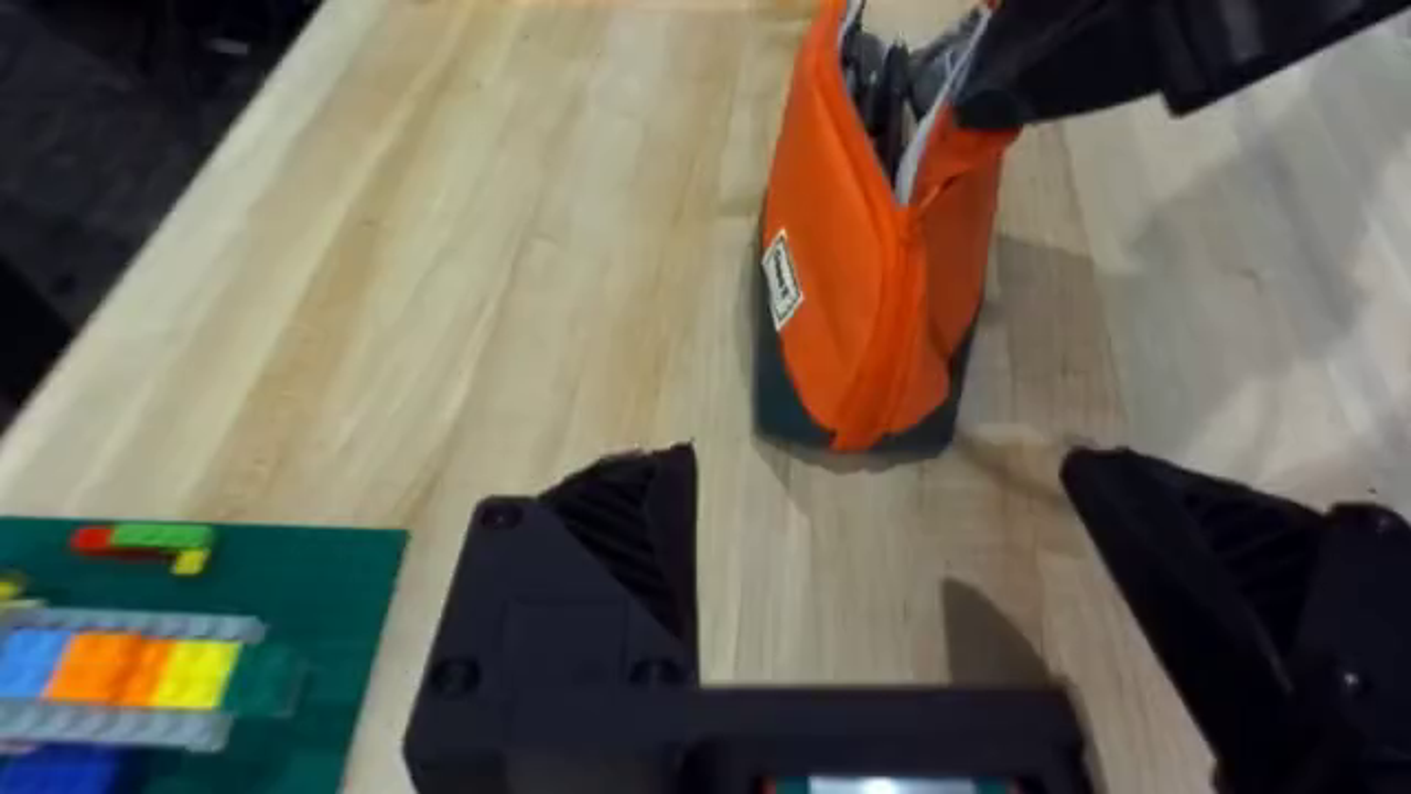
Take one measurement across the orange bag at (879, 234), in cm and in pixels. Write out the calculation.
True size ≈ 9.0 cm
Edges: (765, 209), (986, 258)
Size in pixels = √((986 − 765)² + (258 − 209)²) = 226 px
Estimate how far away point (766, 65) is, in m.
0.474
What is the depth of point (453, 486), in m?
0.312
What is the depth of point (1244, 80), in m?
0.184
